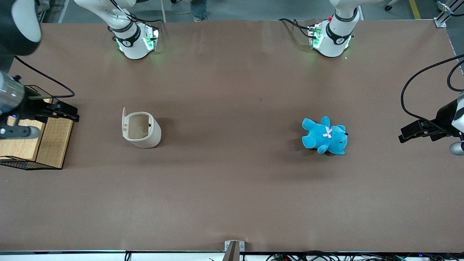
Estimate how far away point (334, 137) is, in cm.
101.3
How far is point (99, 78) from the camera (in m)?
1.255
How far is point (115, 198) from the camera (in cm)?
103.9
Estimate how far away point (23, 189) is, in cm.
105.2
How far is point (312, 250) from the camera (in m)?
0.948
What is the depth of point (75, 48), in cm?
132.7
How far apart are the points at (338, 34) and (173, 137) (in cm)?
93.4
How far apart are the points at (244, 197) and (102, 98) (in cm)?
86.5
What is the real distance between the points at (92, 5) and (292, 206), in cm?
117.7
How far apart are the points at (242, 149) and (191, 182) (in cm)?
27.2
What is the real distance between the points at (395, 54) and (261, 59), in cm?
71.9
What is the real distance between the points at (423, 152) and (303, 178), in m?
0.564
